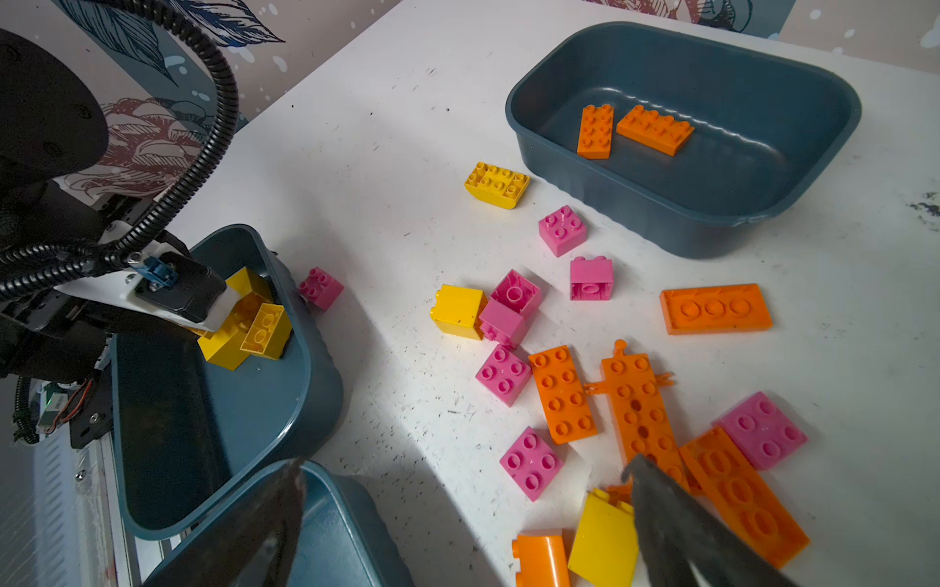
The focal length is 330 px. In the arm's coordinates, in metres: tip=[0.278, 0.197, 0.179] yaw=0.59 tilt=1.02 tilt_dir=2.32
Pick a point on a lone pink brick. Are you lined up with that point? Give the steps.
Lone pink brick: at (321, 287)
Spot straight below the gripper: (520, 486)
Gap right in the image ≈ -0.189 m
Gap up in the image ≈ 0.167 m
Image right, in the arm's axes = (cos(yaw), sin(yaw)) = (cos(0.59), sin(0.59)) = (0.831, 0.556)
Image up, in the arm's axes = (-sin(yaw), cos(yaw)) = (-0.556, 0.831)
Move = gap right × image right + gap up × image up = -0.189 × (0.831, 0.556) + 0.167 × (-0.556, 0.831) = (-0.250, 0.034) m
Goal = tip + move = (0.278, 0.197) + (-0.250, 0.034) = (0.028, 0.231) m
Length of the move = √((-0.250)² + 0.034²) = 0.252 m
Lined up (within 0.02 m)? 0.252 ≥ 0.02, so no
